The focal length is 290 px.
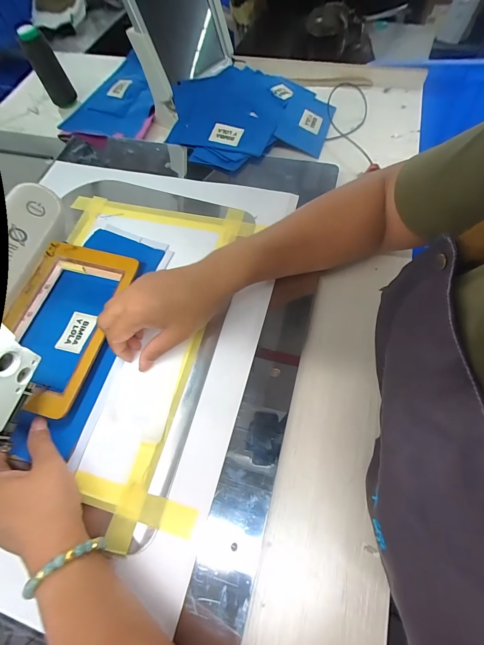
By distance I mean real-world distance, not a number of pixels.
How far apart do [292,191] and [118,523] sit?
0.441 meters

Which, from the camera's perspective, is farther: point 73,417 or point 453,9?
point 453,9

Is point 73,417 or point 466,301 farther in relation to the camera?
point 73,417

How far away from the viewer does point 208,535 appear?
0.852ft

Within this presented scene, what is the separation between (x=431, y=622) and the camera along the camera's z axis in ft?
0.499

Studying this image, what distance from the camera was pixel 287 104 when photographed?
1.638 ft

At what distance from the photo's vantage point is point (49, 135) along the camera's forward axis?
1.768ft

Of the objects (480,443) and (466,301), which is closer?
(480,443)

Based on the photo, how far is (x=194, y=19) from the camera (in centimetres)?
52.0

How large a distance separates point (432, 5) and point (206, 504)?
2537mm

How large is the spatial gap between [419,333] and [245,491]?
20.6 cm

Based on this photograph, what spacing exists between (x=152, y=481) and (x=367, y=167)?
1.631ft

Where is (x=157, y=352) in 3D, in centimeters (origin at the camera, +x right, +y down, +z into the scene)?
(-8.9, 3.2, 31.0)

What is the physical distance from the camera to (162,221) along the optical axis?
1.362ft

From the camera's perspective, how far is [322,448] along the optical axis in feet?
0.965

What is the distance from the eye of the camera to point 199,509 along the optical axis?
0.881 feet

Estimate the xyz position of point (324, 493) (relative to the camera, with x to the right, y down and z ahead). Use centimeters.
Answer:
(7.8, 16.2, 27.9)

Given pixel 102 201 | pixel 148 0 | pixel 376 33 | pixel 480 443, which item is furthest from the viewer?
pixel 376 33

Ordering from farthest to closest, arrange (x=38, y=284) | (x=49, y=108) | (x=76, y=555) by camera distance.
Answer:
(x=49, y=108), (x=38, y=284), (x=76, y=555)

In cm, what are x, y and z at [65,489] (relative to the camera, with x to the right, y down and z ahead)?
(-14.8, 14.1, 24.8)

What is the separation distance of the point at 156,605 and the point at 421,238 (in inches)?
16.40

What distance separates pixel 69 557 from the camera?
0.215 m

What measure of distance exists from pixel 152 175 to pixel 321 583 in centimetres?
53.2
